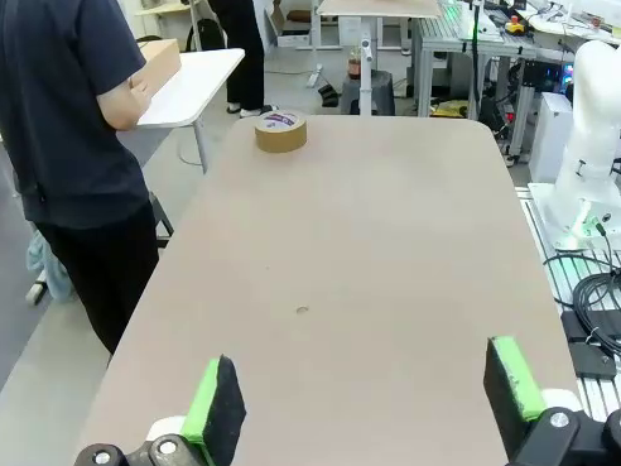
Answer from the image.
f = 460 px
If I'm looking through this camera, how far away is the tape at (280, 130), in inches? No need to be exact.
36in.
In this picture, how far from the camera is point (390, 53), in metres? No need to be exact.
3.99m.
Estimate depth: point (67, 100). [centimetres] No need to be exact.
77cm.
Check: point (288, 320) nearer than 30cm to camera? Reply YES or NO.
NO.
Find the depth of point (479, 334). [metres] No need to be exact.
0.55m.
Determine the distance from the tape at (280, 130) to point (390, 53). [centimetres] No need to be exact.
351cm.
